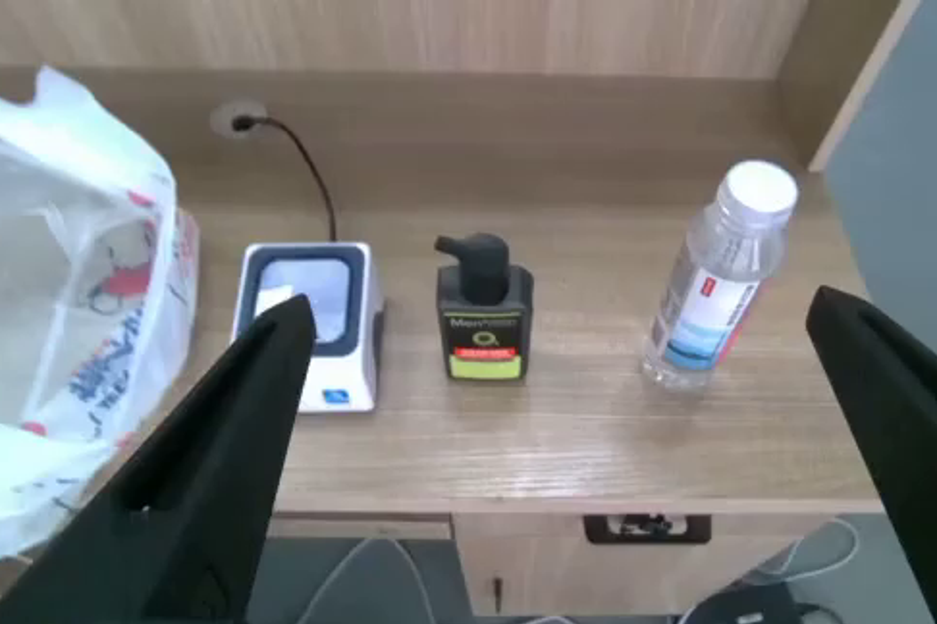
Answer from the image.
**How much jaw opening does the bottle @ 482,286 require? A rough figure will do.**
6 centimeters.

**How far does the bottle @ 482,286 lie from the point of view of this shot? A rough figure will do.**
40 centimeters.

